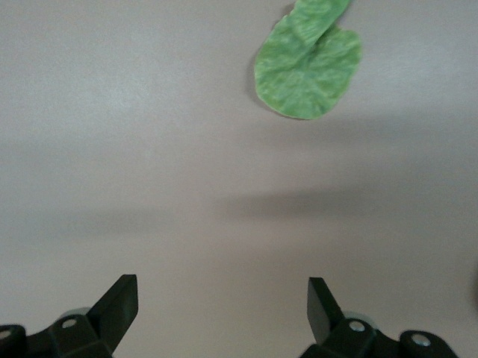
Estimate the straight-line distance from the gripper tips to the curled leaf. I need it in inches. Don't use digits.
Ten inches
